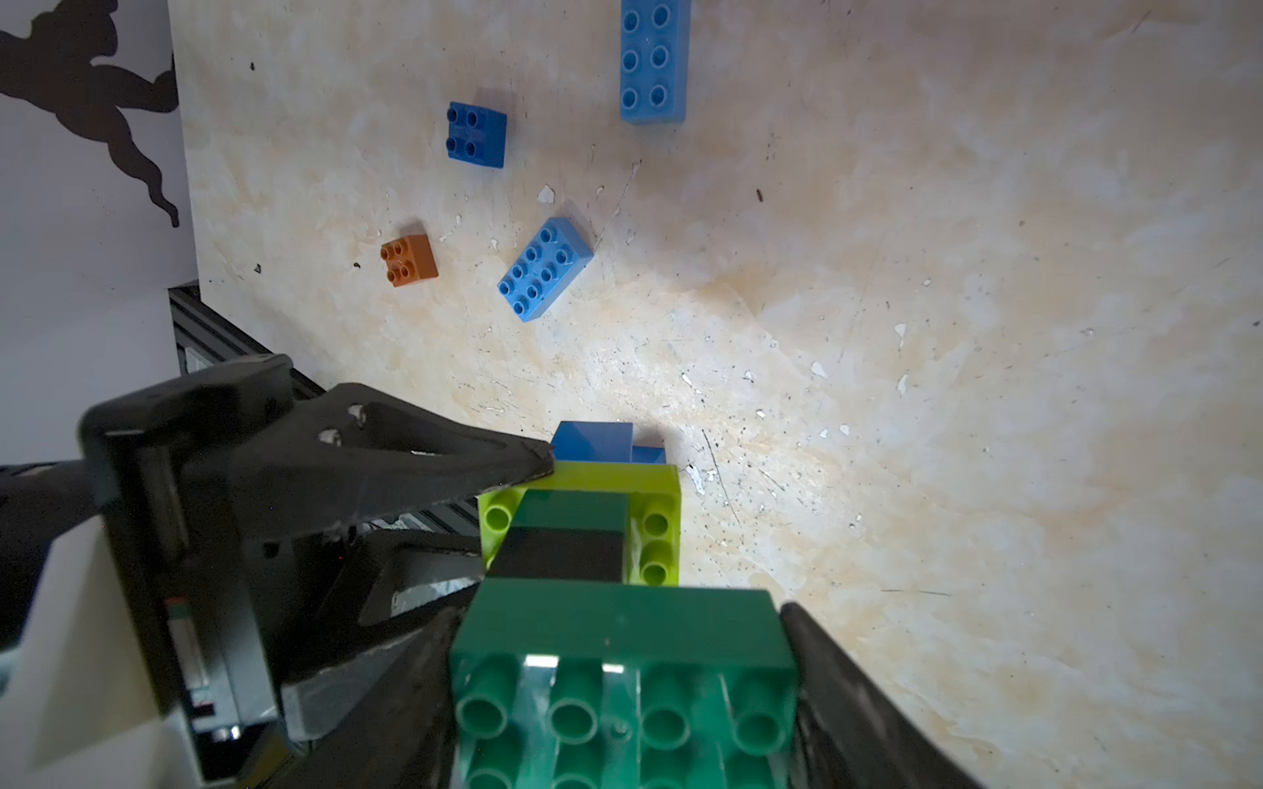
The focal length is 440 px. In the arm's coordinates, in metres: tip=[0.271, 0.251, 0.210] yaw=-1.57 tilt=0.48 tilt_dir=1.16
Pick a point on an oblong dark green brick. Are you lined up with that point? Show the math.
Oblong dark green brick: pixel (623, 684)
Where the gripper would land: (619, 633)
Gap right in the picture ≈ 0.007 m
Gap up in the picture ≈ 0.003 m
Picture right, in the arm's axes = (cos(yaw), sin(yaw)) = (cos(-1.57), sin(-1.57)) = (0.001, -1.000)
Picture up, in the arm's axes = (-sin(yaw), cos(yaw)) = (1.000, 0.001)
Move = gap right × picture right + gap up × picture up = 0.007 × (0.001, -1.000) + 0.003 × (1.000, 0.001) = (0.003, -0.007) m
Goal = tip + move = (0.271, 0.251) + (0.003, -0.007) = (0.274, 0.244) m
Distance to move = √(0.003² + (-0.007)²) = 0.008 m
Lined up (within 0.02 m)? 0.008 < 0.02, so yes
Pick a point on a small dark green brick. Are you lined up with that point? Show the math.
Small dark green brick: pixel (574, 509)
Where the gripper would land: (619, 633)
Gap right in the picture ≈ -0.027 m
Gap up in the picture ≈ 0.006 m
Picture right, in the arm's axes = (cos(yaw), sin(yaw)) = (cos(-1.57), sin(-1.57)) = (0.001, -1.000)
Picture up, in the arm's axes = (-sin(yaw), cos(yaw)) = (1.000, 0.001)
Move = gap right × picture right + gap up × picture up = -0.027 × (0.001, -1.000) + 0.006 × (1.000, 0.001) = (0.006, 0.027) m
Goal = tip + move = (0.271, 0.251) + (0.006, 0.027) = (0.277, 0.278) m
Distance to move = √(0.006² + 0.027²) = 0.028 m
Lined up (within 0.02 m)? 0.028 ≥ 0.02, so no
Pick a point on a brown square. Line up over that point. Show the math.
Brown square: pixel (408, 260)
Where the gripper would land: (619, 633)
Gap right in the picture ≈ -0.263 m
Gap up in the picture ≈ 0.065 m
Picture right, in the arm's axes = (cos(yaw), sin(yaw)) = (cos(-1.57), sin(-1.57)) = (0.001, -1.000)
Picture up, in the arm's axes = (-sin(yaw), cos(yaw)) = (1.000, 0.001)
Move = gap right × picture right + gap up × picture up = -0.263 × (0.001, -1.000) + 0.065 × (1.000, 0.001) = (0.065, 0.263) m
Goal = tip + move = (0.271, 0.251) + (0.065, 0.263) = (0.336, 0.514) m
Distance to move = √(0.065² + 0.263²) = 0.271 m
Lined up before the move (within 0.02 m)? 0.271 ≥ 0.02, so no
